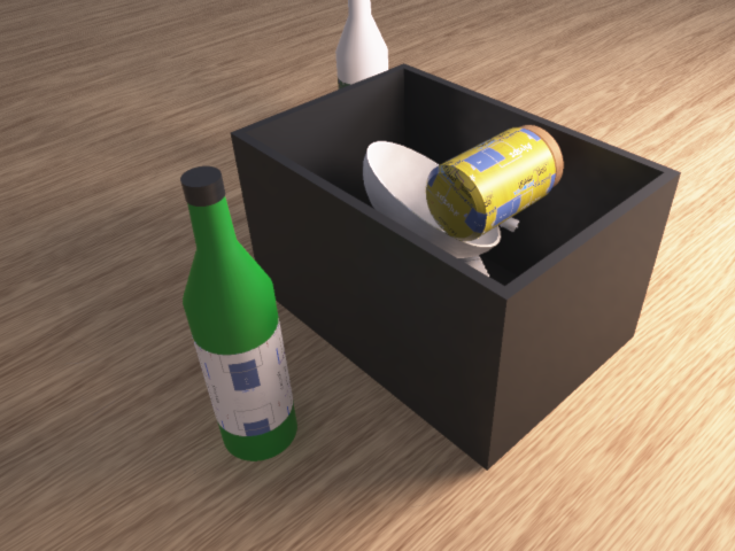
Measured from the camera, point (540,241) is 0.804 metres away.
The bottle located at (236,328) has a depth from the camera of 0.556 metres.
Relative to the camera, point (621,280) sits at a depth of 0.659 metres.
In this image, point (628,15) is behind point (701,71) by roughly 0.259 metres.
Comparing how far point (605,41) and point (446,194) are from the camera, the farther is point (605,41).
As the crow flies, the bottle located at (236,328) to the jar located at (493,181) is 0.271 metres.
